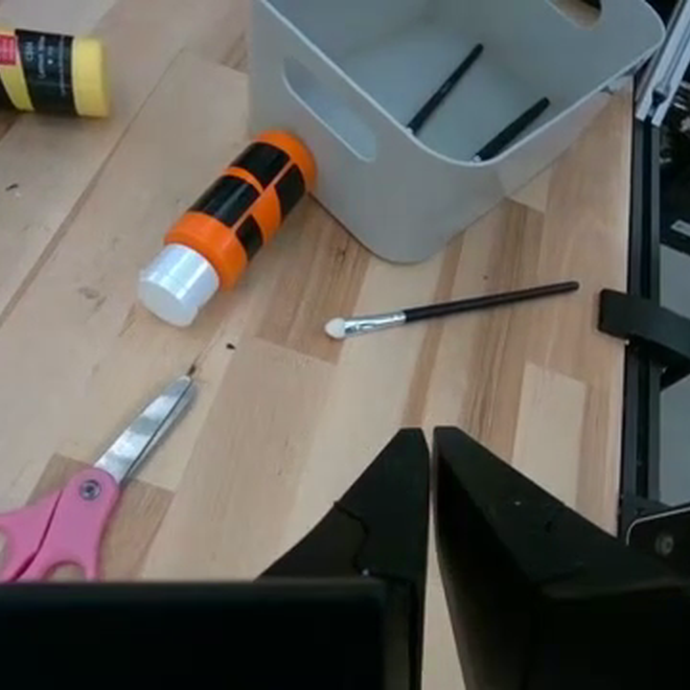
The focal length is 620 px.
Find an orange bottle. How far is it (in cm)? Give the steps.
Position in the image: (215, 238)
Edge pixels: (196, 202), (255, 250)
Size in pixels = √((255 - 196)² + (250 - 202)²) = 76 px
True size ≈ 3.1 cm
Depth = focal length × true size / size in pixels = 620 × 3.1 / 76 = 25.3 cm
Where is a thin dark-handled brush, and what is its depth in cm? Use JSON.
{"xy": [344, 326], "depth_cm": 28.2}
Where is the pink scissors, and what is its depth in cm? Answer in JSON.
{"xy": [54, 529], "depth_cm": 21.0}
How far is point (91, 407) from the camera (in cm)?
23.8
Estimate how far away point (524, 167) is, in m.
0.300
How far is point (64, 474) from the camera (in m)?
0.225
